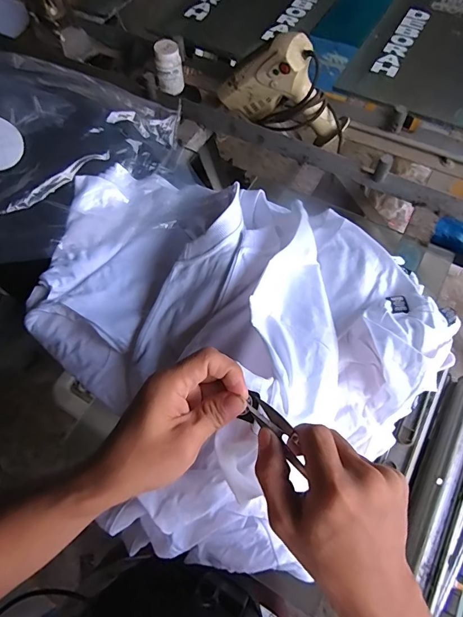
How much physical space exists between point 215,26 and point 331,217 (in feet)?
2.891

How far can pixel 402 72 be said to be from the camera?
3.048 ft

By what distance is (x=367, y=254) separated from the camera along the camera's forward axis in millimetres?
523

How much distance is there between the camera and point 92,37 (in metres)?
1.055

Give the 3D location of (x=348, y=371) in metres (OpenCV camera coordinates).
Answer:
(0.151, 0.081, 0.487)

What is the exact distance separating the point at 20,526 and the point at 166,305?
0.303 m

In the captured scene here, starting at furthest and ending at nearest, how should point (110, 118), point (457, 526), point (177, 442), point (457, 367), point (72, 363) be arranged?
1. point (457, 367)
2. point (457, 526)
3. point (110, 118)
4. point (72, 363)
5. point (177, 442)

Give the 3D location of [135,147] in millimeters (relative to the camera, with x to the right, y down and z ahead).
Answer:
(-167, -279, 656)

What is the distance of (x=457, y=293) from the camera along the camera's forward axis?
1304 mm

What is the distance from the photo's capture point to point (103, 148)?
0.636 meters

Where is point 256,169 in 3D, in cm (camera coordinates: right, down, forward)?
(13.9, -76.8, 209.9)

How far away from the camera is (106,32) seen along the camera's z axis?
109.0cm

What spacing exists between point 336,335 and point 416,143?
22.28 inches

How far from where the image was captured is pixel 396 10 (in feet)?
3.436

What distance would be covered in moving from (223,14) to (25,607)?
1.724 meters

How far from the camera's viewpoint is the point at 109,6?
1177 millimetres

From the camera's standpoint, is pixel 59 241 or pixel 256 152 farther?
pixel 256 152

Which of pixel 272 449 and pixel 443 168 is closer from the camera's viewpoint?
pixel 272 449

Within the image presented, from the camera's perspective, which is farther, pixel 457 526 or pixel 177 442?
pixel 457 526

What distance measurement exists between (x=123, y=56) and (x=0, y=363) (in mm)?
827

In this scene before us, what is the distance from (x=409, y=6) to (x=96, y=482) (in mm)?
1374

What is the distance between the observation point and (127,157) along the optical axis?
2.091ft

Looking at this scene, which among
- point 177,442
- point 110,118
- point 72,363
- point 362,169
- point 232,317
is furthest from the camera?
point 362,169
